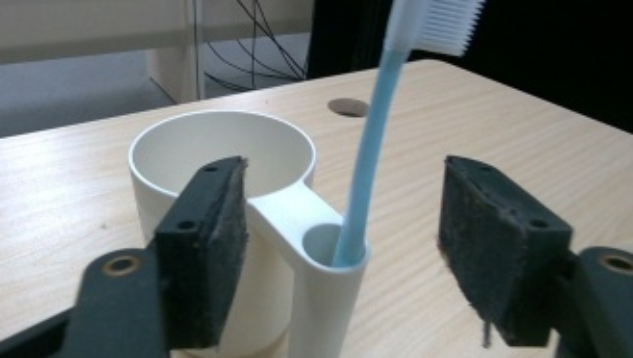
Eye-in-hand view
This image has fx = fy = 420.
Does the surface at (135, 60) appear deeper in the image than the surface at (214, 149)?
yes

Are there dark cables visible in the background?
Yes, there are

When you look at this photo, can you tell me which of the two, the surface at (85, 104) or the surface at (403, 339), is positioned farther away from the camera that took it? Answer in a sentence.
Comparing the surface at (85, 104) with the surface at (403, 339), the object at greater depth is the surface at (85, 104).

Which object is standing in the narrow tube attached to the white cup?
A blue toothbrush

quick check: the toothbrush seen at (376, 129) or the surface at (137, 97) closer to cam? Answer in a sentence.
Comparing the toothbrush seen at (376, 129) with the surface at (137, 97), the nearer to the camera is the toothbrush seen at (376, 129).

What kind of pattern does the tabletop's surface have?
Wood grain

